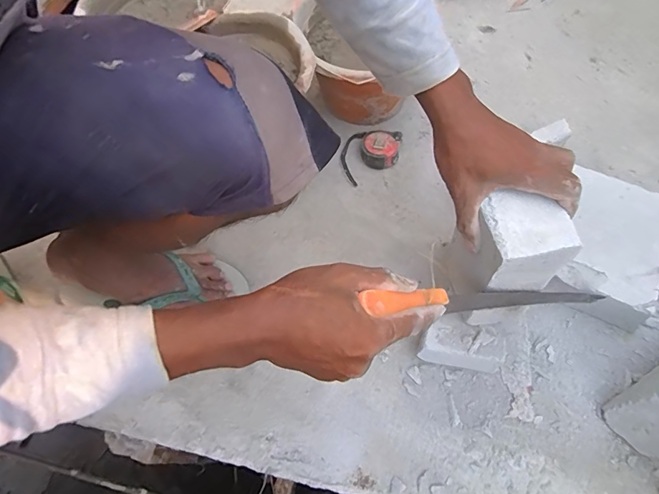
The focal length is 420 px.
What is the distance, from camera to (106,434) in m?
0.930

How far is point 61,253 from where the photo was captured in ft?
1.881

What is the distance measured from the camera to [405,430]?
543 millimetres

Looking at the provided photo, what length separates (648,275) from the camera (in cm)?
52.9

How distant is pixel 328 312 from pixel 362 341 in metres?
0.031

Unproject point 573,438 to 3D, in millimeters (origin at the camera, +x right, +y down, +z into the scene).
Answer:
(319, 251, 516)

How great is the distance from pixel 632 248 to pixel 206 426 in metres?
0.632

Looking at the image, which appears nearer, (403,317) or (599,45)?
(403,317)

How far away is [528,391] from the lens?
544mm

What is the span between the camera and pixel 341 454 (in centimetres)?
53.6

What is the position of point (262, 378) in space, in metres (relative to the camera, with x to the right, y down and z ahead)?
(-0.092, 0.185, 0.597)

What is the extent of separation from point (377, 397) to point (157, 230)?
0.359 meters

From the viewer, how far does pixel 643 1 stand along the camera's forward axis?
35.19 inches

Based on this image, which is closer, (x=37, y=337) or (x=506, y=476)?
(x=37, y=337)

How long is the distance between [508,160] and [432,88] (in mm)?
91

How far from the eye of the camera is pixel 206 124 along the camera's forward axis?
0.943 feet

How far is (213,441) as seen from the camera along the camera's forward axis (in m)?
0.561

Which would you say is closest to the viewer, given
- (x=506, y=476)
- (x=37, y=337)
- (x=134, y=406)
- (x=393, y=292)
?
(x=37, y=337)

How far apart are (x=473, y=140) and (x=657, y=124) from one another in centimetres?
63.7

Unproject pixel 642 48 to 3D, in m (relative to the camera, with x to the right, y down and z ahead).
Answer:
(0.666, -0.424, 0.826)

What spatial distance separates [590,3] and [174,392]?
1.152 meters

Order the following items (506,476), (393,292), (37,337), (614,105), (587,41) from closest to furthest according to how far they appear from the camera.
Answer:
1. (37,337)
2. (393,292)
3. (506,476)
4. (614,105)
5. (587,41)

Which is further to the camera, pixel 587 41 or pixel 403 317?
pixel 587 41
